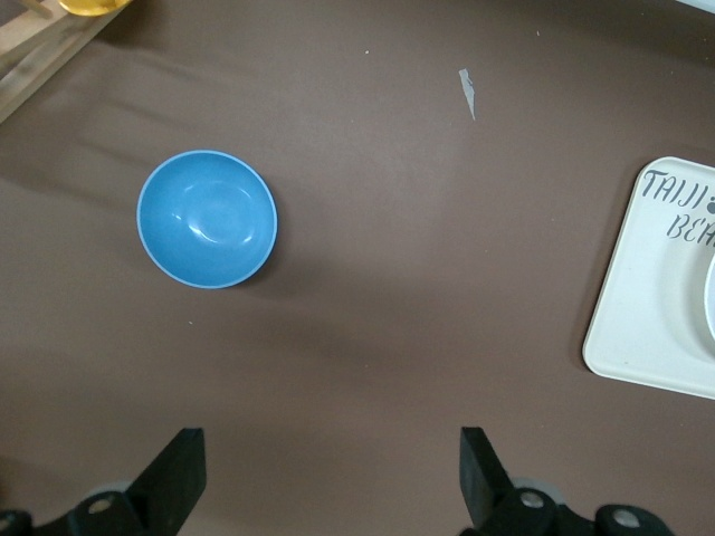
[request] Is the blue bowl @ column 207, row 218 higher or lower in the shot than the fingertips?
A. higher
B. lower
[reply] A.
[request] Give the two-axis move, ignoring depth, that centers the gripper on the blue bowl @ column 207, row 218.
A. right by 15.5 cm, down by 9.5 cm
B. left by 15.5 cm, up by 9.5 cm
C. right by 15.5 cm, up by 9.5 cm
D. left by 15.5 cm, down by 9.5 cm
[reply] B.
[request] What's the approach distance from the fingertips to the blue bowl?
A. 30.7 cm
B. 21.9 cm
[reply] A.
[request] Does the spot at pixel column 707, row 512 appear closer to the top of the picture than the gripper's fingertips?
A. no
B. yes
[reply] A.
